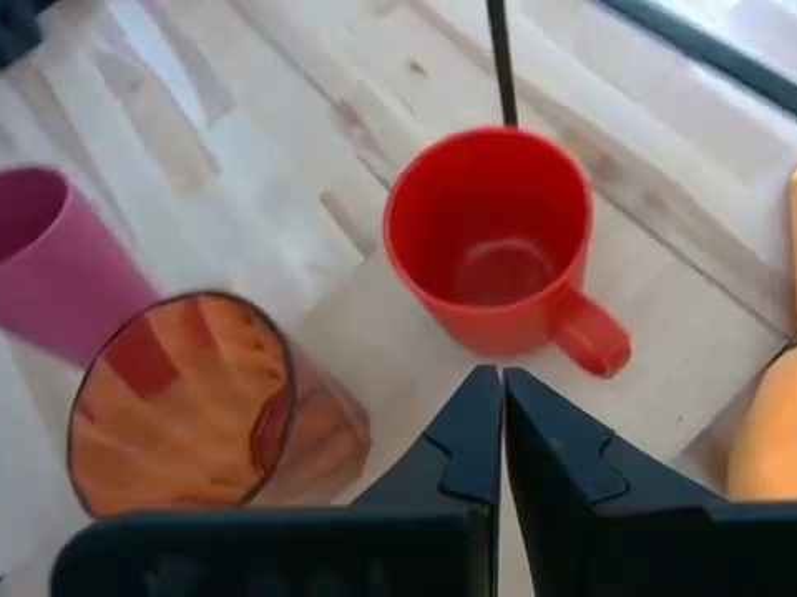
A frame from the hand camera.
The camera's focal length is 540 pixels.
If the red mug located at [487, 226] and the purple cup located at [44, 274] swapped places, which one would move leftward in the picture, the purple cup located at [44, 274] or the red mug located at [487, 226]?
Answer: The red mug.
When the red mug located at [487, 226] is pulled away from the purple cup located at [44, 274], which side of the red mug located at [487, 226] goes first, left or right?
Answer: Right.
